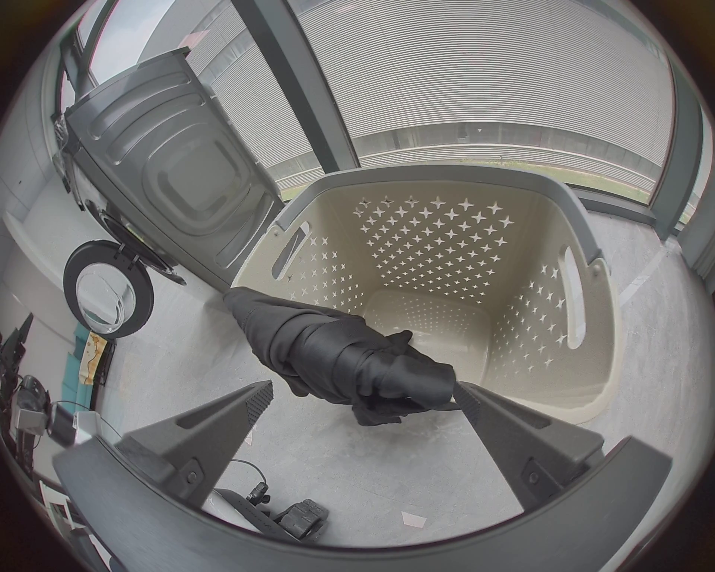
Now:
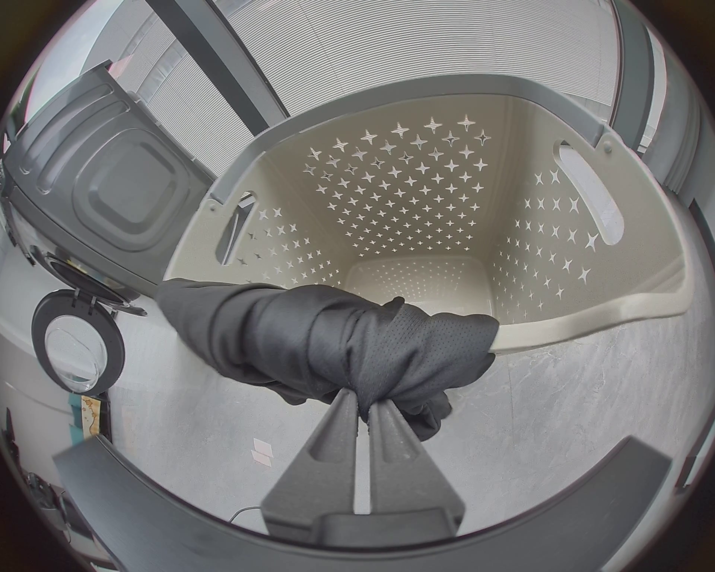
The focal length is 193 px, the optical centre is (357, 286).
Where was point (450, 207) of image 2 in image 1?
[469, 267]
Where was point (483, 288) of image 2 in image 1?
[484, 340]
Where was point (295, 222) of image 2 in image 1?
[337, 250]
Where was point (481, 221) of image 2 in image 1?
[494, 283]
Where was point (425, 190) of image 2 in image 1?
[450, 250]
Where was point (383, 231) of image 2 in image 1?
[409, 271]
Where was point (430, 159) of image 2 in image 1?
[458, 229]
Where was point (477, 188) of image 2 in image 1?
[495, 258]
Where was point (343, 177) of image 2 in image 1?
[384, 224]
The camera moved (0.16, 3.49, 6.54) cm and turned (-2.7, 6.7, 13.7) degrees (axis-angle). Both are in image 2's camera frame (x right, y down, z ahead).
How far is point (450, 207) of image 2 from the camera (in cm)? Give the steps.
Match in image 1: (469, 267)
Lens distortion: too large to triangulate
Depth by eye ~ 28.8 cm
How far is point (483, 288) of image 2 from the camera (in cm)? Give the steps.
Match in image 1: (484, 340)
Lens distortion: too large to triangulate
Depth by eye ~ 36.4 cm
